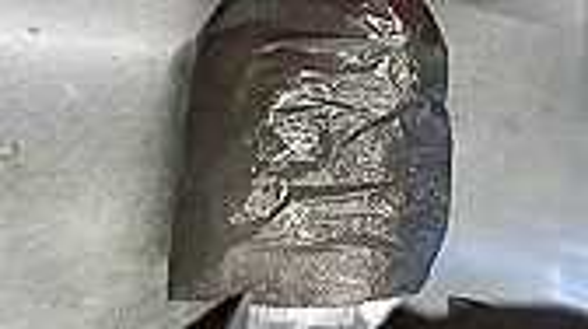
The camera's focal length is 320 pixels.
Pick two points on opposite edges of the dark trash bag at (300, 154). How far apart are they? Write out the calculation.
Real span ~ 25.7 cm
Edge pixels: (187, 154), (449, 154)
Apparent span = 449 - 187 = 262 px
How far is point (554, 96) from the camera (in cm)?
97.0
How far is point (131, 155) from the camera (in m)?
0.344
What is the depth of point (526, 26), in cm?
84.0
